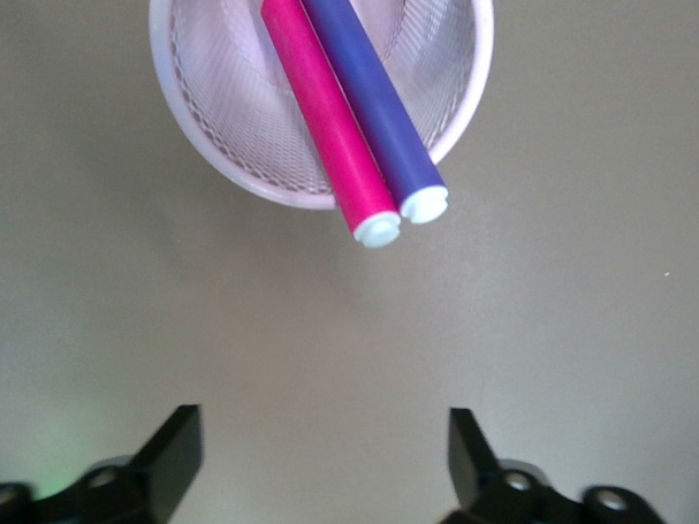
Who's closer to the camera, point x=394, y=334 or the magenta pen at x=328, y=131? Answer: the magenta pen at x=328, y=131
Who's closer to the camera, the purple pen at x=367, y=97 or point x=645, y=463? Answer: the purple pen at x=367, y=97
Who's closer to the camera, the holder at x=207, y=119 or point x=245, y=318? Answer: the holder at x=207, y=119
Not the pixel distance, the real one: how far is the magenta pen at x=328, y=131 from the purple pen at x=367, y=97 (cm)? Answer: roughly 1.5 cm
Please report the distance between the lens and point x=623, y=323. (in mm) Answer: roughly 365 mm
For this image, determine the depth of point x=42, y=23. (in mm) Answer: roughly 186 mm
